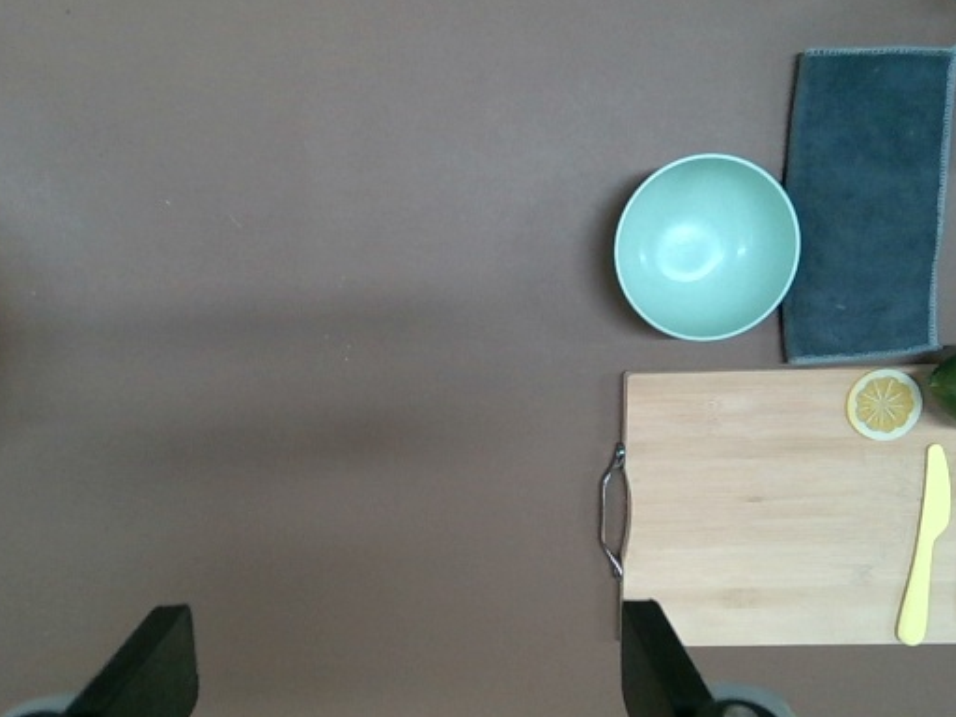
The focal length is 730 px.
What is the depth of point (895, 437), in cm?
57.6
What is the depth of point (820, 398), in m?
0.575
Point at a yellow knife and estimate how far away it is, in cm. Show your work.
Location: (936, 492)
Edge pixels: (910, 645), (944, 450)
Apparent size = √((944 − 910)² + (645 − 450)²) = 198 px
Real size ≈ 17.0 cm
Distance from the camera = focal length × real size ÷ apparent size = 730 × 17.0 ÷ 198 = 62.7 cm
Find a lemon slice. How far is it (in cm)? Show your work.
Location: (884, 407)
Edge pixels: (846, 405), (921, 405)
Apparent size = 921 − 846 = 75 px
Real size ≈ 5.9 cm
Distance from the camera = focal length × real size ÷ apparent size = 730 × 5.9 ÷ 75 = 57.4 cm
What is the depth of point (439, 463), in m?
0.599
